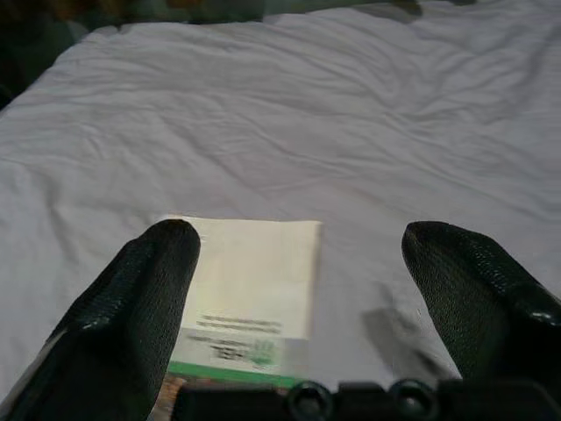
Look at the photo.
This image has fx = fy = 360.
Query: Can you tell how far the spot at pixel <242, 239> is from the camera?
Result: 41.1 cm.
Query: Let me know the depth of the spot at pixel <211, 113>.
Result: 61.3 cm.
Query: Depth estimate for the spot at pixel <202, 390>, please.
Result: 5.2 cm.
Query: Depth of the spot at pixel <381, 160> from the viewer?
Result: 47.7 cm.
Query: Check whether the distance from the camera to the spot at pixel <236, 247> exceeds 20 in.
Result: No.
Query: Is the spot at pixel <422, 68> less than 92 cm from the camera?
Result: Yes.
